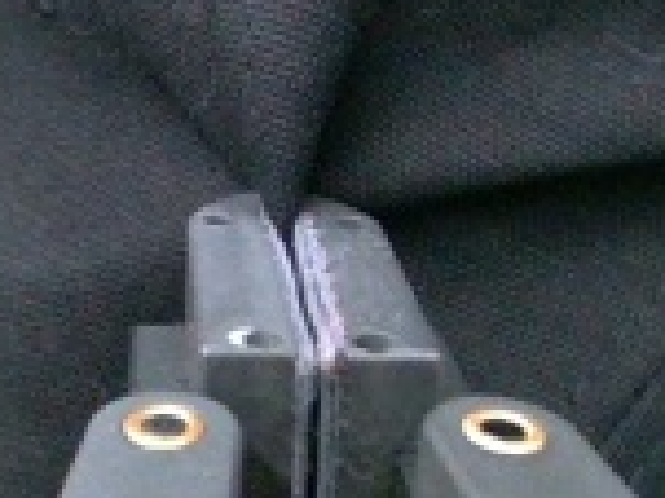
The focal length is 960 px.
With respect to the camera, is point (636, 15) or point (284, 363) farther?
point (636, 15)

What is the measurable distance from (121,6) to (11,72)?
0.074 feet

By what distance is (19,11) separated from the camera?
4.94 inches

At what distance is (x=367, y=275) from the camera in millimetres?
93

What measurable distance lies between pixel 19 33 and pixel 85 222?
0.031 m

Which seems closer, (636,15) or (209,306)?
(209,306)

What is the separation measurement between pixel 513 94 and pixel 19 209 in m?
0.063

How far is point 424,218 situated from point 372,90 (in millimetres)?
18

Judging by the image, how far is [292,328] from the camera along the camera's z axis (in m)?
0.084

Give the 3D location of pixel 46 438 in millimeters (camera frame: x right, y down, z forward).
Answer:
(-36, 24, 117)

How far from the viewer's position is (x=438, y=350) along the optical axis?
8.2 centimetres

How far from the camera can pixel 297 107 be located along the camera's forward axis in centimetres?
10.6

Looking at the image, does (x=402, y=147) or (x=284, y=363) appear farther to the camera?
(x=402, y=147)

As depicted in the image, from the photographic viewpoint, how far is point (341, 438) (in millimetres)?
82

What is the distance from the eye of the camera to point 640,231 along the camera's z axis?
0.414ft

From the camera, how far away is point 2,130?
0.125 m

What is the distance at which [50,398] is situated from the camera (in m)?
0.116

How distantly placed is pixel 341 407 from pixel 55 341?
48 mm

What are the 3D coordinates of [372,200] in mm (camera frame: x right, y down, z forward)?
(4, -6, 120)

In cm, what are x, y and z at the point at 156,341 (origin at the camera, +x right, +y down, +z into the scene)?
(-1.8, 1.0, 9.8)
